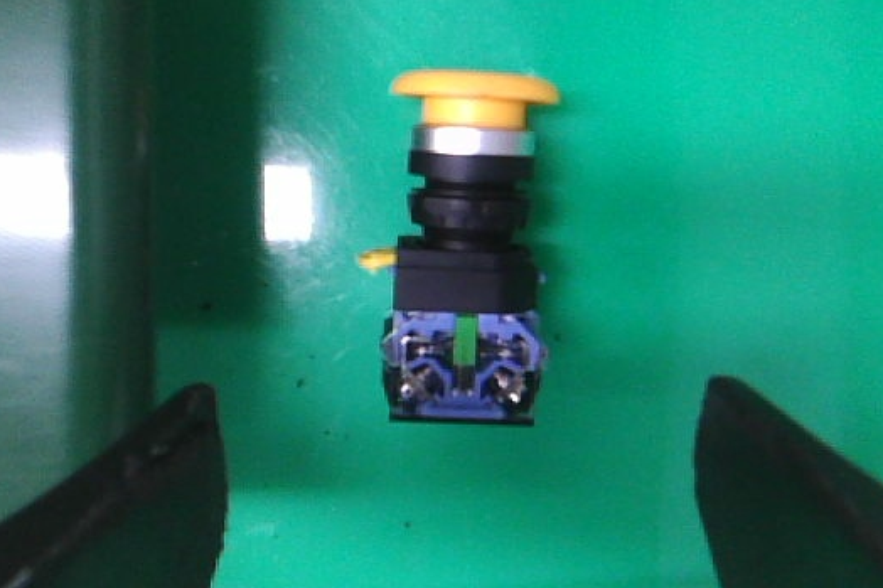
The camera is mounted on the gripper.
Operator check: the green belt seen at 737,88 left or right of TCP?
right

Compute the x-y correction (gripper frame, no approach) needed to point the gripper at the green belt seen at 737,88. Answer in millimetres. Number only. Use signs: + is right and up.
[71, 25]

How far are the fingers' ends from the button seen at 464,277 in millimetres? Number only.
72

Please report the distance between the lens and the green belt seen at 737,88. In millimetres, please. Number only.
225

